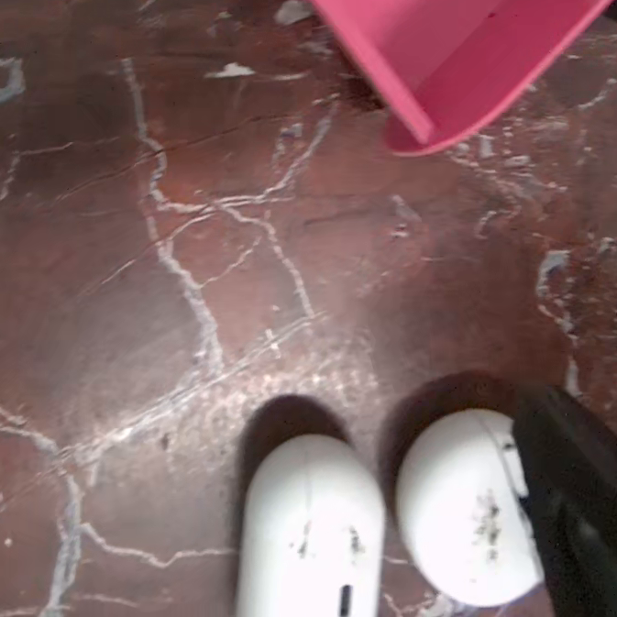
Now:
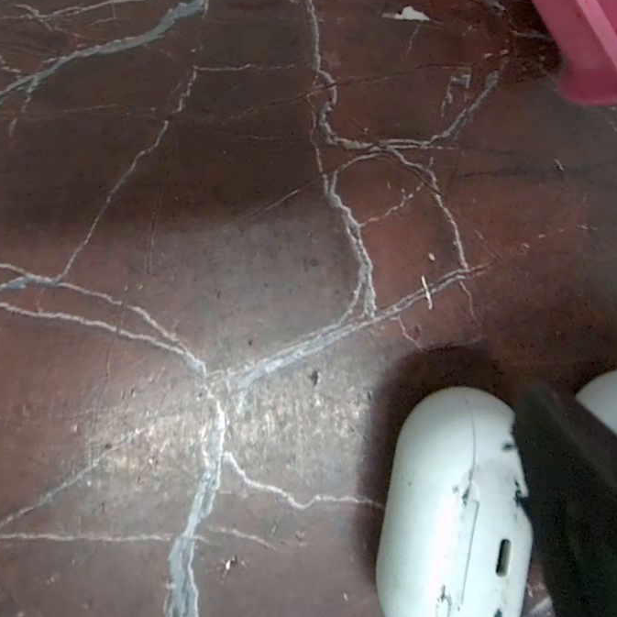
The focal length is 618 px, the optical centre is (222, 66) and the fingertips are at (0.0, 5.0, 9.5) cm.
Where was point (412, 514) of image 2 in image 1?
[256, 570]
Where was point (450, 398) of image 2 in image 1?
[292, 450]
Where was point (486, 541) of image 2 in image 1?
[327, 589]
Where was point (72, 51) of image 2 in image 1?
out of view
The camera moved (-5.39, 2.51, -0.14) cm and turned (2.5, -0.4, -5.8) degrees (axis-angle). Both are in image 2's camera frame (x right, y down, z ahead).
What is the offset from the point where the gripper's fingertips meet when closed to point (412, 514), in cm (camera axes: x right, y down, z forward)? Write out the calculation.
In image 1: (256, 570)
Lens distortion: small
Without the rotation = (256, 570) rotated by (-2.5, 0.4, 5.8) degrees = (207, 618)
Shift in x = 207 - 412 = -205 px
Pixels from centre = 207 - 222 = -15 px
Depth = (focal length * move right - pixels from centre * move ahead) / shift = (618 * (-5.39) - (-15) * (-0.14)) / (-205) = (-3331.02 - 2.1) / (-205) = -3333.12 / (-205) = 16.3 cm
Right of the camera: about 5.0 cm
Down from the camera: about 11.1 cm
From the fingertips = (right, down, depth) - fingertips = (5.0, 11.1, 16.3) - (0.0, 5.0, 9.5) = (5.0, 6.1, 6.8) cm
Between the fingers? no
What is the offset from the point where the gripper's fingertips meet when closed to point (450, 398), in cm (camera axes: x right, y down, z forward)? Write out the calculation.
In image 1: (292, 450)
Lens distortion: small
Without the rotation = (292, 450) rotated by (-2.5, 0.4, 5.8) degrees = (257, 494)
Shift in x = 257 - 450 = -193 px
Pixels from centre = 257 - 222 = 35 px
Depth = (focal length * move right - pixels from centre * move ahead) / shift = (618 * (-5.39) - 35 * (-0.14)) / (-193) = (-3331.02 - (-4.9)) / (-193) = -3326.12 / (-193) = 17.2 cm
Right of the camera: about 6.4 cm
Down from the camera: about 8.6 cm
From the fingertips = (right, down, depth) - fingertips = (6.4, 8.6, 17.2) - (0.0, 5.0, 9.5) = (6.4, 3.6, 7.7) cm
Between the fingers? no
